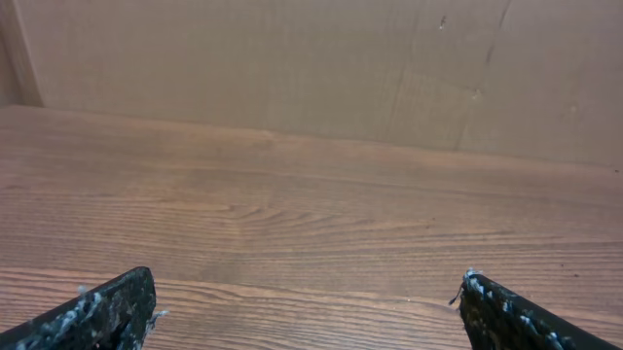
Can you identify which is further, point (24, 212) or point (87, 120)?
point (87, 120)

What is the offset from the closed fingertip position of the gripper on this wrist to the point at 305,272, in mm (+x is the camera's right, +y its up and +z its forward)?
(-7, -64, 222)

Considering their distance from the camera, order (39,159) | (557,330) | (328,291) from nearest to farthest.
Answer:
1. (557,330)
2. (328,291)
3. (39,159)

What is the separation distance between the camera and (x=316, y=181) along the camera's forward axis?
474mm

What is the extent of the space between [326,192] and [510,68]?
41.8cm

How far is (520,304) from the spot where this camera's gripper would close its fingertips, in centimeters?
5.4

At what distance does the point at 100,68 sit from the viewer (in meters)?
0.570

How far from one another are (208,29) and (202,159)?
23.1cm

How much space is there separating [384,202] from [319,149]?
17.8 centimetres

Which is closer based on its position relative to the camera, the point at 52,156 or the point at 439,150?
the point at 52,156

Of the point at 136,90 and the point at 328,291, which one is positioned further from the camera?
the point at 136,90

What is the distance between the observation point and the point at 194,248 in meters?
0.330

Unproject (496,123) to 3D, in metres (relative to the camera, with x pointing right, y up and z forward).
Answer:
(0.359, 0.101, 0.612)

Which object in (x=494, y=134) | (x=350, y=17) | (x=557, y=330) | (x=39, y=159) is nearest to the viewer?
(x=557, y=330)

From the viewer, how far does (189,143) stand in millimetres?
537

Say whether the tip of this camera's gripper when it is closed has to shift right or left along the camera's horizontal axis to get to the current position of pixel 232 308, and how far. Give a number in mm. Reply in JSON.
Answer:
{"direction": "left", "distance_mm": 69}

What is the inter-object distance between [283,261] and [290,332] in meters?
0.081

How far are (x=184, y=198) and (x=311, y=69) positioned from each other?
320mm

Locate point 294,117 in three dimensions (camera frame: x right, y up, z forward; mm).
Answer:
(-35, 112, 609)

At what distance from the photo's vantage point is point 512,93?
58.5cm

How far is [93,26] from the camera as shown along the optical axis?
0.537m

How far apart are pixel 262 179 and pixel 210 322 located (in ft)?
0.766

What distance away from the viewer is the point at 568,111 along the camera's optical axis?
0.600 meters

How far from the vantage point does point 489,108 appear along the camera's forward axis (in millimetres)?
598

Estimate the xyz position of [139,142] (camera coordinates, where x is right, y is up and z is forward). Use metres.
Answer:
(-0.286, 0.055, 0.521)

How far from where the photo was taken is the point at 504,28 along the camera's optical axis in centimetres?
53.5

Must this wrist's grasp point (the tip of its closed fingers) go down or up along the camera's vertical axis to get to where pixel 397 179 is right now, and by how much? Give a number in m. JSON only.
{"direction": "up", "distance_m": 0.028}
